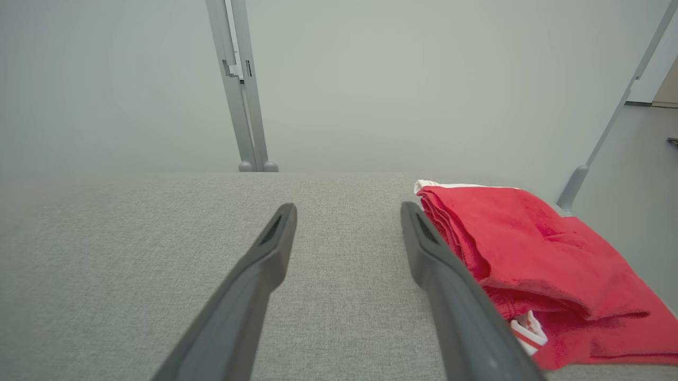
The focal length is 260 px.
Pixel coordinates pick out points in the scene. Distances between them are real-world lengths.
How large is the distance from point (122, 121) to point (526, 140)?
1.110 meters

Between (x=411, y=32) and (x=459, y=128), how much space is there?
27.8 centimetres

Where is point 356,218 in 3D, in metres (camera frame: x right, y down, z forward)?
(0.024, 0.037, 0.332)

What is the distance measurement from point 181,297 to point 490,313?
25.5 centimetres

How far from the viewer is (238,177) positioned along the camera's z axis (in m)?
0.425

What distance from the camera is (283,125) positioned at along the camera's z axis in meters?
0.698

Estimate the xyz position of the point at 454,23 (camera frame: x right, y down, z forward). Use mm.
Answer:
(262, -371, 574)

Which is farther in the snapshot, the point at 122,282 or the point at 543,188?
the point at 543,188

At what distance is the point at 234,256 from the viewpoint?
272mm

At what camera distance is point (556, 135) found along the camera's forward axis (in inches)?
28.26

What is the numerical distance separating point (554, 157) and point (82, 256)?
3.444 ft

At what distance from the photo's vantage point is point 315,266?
265 mm

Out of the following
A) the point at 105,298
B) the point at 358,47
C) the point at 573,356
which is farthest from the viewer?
the point at 358,47

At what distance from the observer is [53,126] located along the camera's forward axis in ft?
2.257

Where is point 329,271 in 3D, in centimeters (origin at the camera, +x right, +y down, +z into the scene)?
(-0.8, 8.2, 26.0)

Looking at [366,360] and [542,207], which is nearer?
[366,360]

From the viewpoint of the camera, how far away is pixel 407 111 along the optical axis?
68.0 cm

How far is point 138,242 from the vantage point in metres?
0.286

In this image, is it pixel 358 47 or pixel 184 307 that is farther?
pixel 358 47

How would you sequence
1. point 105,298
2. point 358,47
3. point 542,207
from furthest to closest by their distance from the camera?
point 358,47, point 542,207, point 105,298

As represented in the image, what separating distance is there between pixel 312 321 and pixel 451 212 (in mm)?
151

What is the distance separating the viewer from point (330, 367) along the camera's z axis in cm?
19.0

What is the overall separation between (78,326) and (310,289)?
19.5cm
